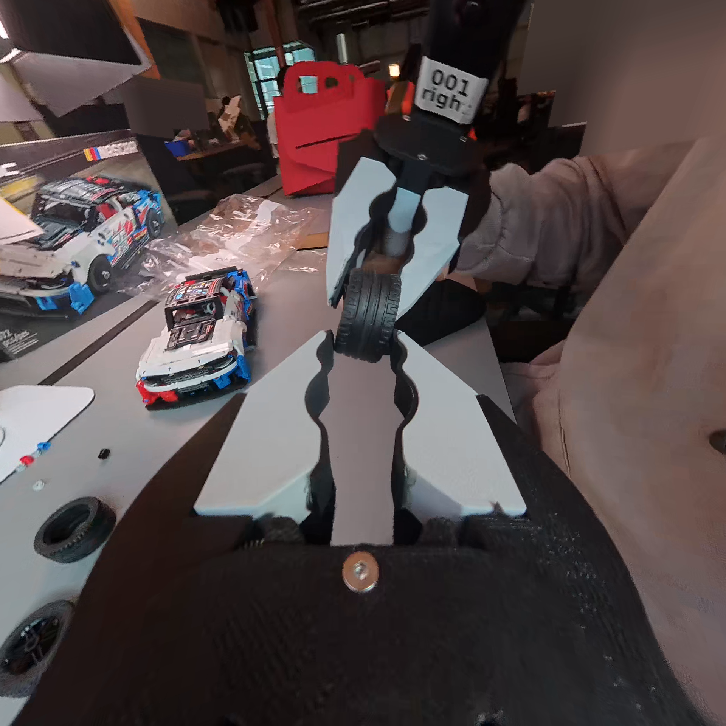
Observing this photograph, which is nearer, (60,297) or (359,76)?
(60,297)

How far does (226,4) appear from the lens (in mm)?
4271

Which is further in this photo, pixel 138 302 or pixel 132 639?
pixel 138 302

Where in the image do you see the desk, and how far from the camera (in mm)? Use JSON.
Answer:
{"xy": [298, 306], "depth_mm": 500}

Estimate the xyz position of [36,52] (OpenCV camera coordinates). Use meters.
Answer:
(-0.350, -0.333, 0.327)

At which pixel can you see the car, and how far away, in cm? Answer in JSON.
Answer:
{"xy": [200, 338], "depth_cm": 36.3}

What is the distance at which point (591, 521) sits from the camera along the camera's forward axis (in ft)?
0.20

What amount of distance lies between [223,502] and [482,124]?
5.07 meters

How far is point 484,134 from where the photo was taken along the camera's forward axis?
4.32 metres

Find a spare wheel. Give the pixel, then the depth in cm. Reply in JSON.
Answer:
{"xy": [31, 644], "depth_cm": 18.3}

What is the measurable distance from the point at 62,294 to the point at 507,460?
724 millimetres

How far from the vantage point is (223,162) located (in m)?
2.93

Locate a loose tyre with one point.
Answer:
[74, 528]

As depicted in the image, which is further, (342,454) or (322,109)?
(322,109)

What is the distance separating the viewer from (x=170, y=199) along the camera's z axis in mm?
941

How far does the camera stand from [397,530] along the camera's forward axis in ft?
0.72

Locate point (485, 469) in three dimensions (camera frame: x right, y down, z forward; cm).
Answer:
(2.9, 2.5, 7.2)

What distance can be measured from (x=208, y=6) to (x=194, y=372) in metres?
7.63

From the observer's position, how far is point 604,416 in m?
0.22

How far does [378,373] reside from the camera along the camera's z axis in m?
0.35

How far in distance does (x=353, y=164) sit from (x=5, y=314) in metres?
0.61
